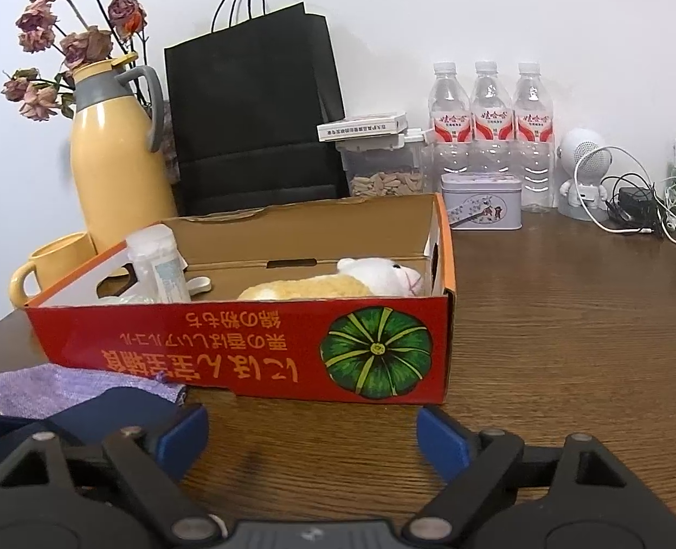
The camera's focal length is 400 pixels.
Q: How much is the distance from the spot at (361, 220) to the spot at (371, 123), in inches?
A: It comes to 5.3 in.
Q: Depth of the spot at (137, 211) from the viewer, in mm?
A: Roughly 494 mm.
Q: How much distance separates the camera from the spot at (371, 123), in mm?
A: Roughly 458 mm.
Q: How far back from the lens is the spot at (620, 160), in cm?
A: 49.6 cm or so.
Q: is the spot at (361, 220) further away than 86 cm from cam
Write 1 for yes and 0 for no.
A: 0
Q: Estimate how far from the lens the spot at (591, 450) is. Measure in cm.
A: Estimated at 7.4 cm.
